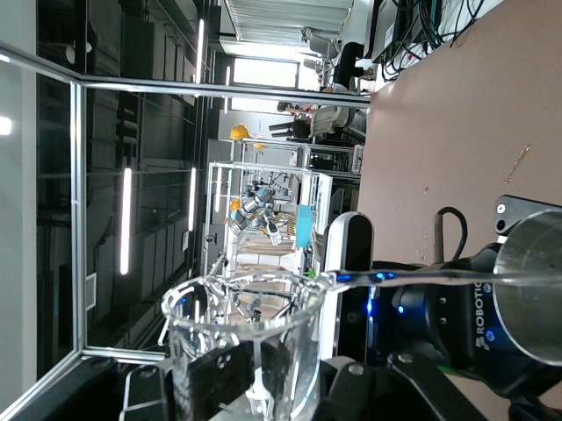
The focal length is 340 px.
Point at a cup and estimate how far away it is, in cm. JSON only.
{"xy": [244, 338], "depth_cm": 9.6}
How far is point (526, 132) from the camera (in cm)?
45.5
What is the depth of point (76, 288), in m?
1.40
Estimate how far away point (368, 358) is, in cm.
22.2
